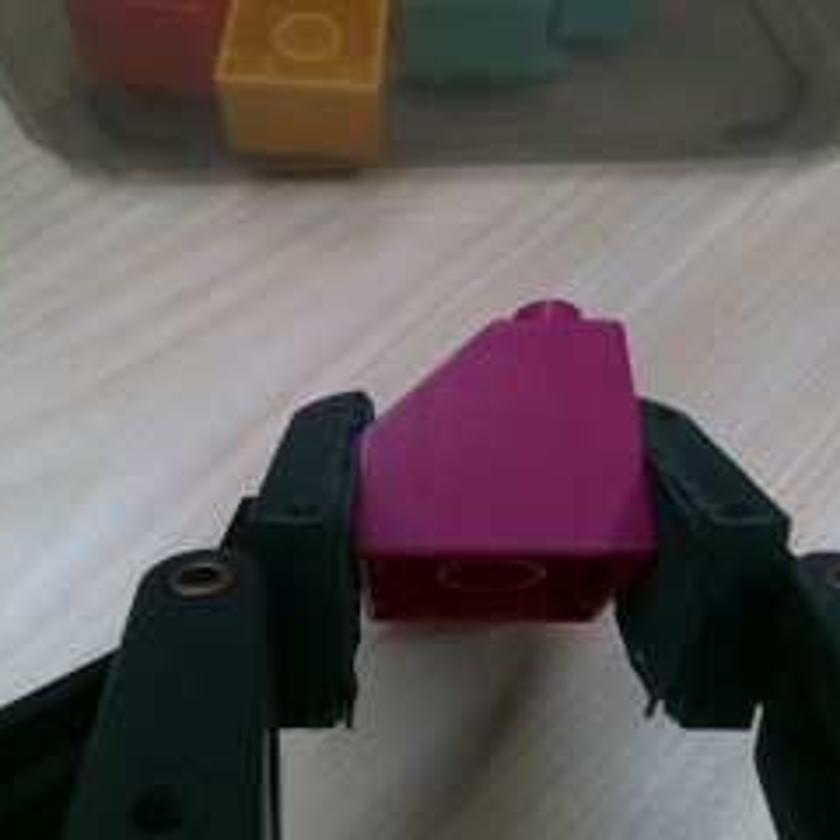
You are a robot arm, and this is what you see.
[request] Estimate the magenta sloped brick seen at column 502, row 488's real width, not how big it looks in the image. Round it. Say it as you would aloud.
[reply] Three centimetres.
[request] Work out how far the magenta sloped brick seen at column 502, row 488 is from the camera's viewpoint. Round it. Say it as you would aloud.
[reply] Nine centimetres.
